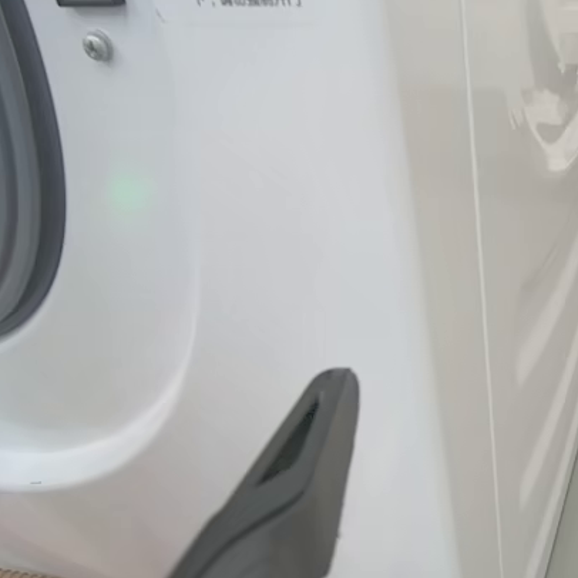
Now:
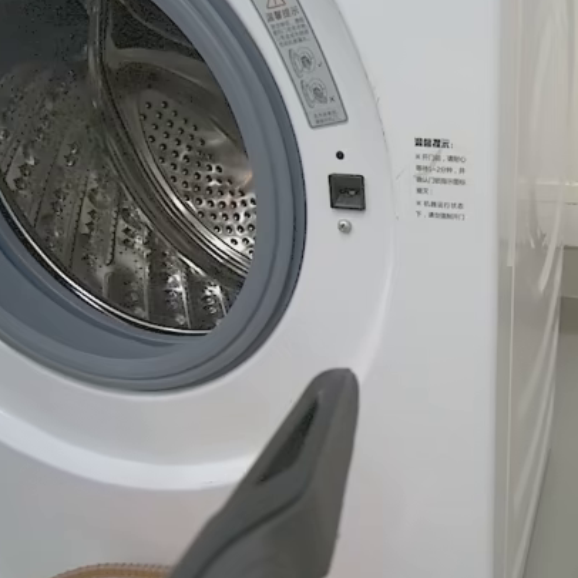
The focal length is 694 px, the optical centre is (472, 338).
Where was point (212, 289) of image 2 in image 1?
hidden
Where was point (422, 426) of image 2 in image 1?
hidden
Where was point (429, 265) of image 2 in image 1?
[252, 124]
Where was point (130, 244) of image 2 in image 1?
hidden
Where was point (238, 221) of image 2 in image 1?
hidden
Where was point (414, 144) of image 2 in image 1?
out of view
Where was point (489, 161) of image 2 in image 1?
out of view
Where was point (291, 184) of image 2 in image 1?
out of view
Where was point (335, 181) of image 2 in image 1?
out of view
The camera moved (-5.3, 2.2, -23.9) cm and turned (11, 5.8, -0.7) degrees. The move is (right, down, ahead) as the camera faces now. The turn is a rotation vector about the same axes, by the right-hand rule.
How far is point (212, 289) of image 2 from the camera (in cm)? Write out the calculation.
Match in image 1: hidden, so can't triangulate
Depth by eye ≈ 86.8 cm
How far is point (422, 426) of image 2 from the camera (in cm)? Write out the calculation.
Match in image 1: hidden, so can't triangulate
Depth by eye ≈ 48.6 cm
